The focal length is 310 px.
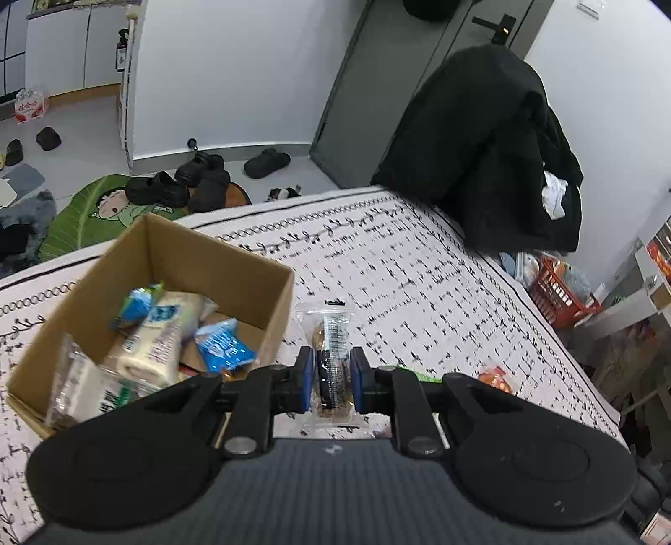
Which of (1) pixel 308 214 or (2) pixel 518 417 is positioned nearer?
(2) pixel 518 417

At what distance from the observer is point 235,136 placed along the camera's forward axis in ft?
4.057

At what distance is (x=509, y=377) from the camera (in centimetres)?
35.3

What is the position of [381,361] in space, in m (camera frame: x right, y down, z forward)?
(0.053, 0.087, 0.322)

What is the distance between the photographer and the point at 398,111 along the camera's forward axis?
3.567ft

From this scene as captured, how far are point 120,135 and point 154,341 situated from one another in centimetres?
146.3

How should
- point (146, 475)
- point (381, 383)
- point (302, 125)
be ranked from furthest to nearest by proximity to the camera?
point (302, 125)
point (381, 383)
point (146, 475)

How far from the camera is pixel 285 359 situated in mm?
293

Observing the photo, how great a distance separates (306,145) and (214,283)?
141.7 centimetres

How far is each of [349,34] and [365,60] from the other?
16.2 centimetres

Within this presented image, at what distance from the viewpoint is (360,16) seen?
102.7 cm

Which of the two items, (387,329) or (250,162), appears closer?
(387,329)

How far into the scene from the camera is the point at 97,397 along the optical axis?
0.518 feet

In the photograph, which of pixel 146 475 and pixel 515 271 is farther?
pixel 515 271

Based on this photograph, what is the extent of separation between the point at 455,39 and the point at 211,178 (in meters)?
1.044

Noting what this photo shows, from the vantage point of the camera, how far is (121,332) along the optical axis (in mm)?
233

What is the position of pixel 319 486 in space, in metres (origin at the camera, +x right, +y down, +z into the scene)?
(-0.002, 0.038, 0.049)

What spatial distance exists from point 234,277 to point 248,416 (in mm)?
204

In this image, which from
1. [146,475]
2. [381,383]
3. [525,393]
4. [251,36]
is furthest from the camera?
[251,36]

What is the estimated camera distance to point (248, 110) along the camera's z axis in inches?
45.80

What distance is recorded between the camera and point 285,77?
113.0 centimetres

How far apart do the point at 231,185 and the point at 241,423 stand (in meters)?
1.250

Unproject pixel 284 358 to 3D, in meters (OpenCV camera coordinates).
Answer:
(-0.046, 0.076, 0.292)
